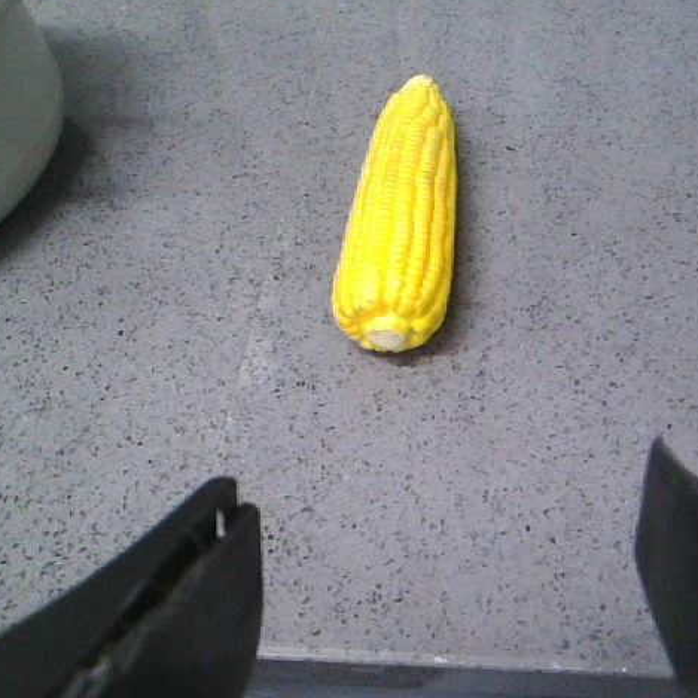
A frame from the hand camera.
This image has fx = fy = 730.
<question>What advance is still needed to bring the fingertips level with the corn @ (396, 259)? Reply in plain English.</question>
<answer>That'd be 199 millimetres.</answer>
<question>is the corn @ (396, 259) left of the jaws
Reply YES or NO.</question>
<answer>YES</answer>
